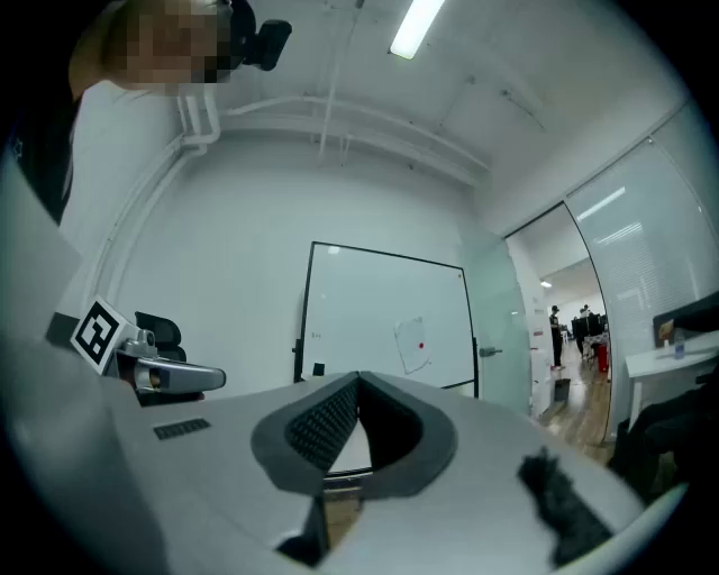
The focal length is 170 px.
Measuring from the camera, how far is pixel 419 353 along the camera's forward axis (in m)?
0.950

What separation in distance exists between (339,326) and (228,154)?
2268mm

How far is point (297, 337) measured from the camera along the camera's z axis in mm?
1051

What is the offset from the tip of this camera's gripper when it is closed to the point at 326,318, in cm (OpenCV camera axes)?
(-17.3, 10.6, 74.8)

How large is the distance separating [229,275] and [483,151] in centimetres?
337.7

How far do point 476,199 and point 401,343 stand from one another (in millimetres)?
2631

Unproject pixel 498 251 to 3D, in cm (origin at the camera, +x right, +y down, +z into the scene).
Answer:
(157.7, -42.3, 161.6)

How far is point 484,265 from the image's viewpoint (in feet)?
4.705

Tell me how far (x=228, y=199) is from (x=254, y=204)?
0.277 m

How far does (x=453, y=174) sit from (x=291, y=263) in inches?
97.81

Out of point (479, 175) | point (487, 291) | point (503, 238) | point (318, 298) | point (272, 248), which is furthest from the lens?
point (479, 175)

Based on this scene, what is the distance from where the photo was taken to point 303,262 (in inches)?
48.13

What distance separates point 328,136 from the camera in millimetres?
1677

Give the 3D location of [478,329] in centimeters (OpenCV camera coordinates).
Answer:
(91.6, 33.0, 115.6)

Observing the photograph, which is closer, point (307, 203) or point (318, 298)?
point (318, 298)

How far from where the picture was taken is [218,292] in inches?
38.22

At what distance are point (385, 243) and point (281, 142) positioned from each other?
1.829m

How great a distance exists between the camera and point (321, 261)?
3.075 ft

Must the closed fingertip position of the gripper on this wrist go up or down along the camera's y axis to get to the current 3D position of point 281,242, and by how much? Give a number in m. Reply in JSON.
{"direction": "up", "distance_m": 0.407}

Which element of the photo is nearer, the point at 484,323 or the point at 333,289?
the point at 333,289

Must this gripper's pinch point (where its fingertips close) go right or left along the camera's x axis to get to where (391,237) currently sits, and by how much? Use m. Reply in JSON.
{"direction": "right", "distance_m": 0.291}

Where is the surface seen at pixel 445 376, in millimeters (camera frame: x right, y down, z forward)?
(544, 577, 955)

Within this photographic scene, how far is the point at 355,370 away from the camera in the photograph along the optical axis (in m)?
0.818

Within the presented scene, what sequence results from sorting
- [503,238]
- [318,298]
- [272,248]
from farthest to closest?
[503,238] → [272,248] → [318,298]

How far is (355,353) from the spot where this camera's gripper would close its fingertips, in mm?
793

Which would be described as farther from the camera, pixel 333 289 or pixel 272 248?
pixel 272 248

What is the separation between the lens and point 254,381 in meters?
0.879
